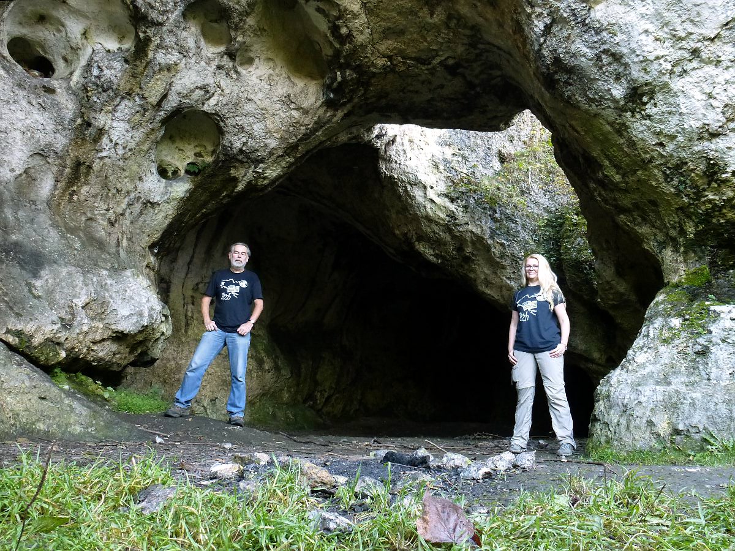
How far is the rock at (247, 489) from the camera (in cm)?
270.1
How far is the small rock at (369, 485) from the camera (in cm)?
271.1
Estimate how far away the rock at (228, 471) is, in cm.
319.1
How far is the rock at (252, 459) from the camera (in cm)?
375.7
